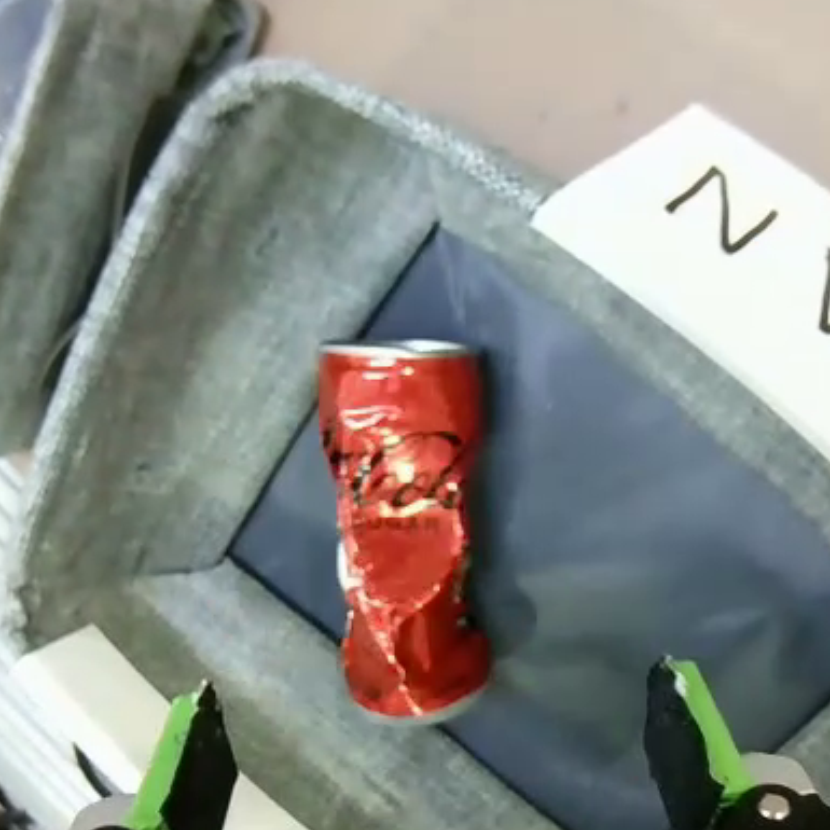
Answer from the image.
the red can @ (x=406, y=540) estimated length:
123 mm.
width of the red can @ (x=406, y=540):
42 mm.
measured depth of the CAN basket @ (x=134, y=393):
248 mm.
